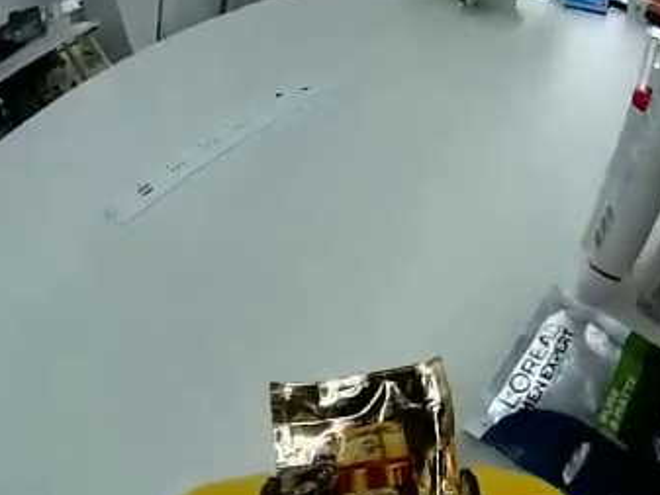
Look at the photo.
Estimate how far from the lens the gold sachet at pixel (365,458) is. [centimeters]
The gold sachet at pixel (365,458) sits about 11.5 centimeters away.

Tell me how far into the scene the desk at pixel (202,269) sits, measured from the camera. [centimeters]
Somewhere near 29.8 centimeters.

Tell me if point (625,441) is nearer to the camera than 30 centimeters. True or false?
True.

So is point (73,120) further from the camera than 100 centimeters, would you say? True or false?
False.

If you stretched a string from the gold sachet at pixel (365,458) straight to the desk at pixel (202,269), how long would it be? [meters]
Just about 0.216 meters.

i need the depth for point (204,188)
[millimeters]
Its depth is about 368 millimeters.

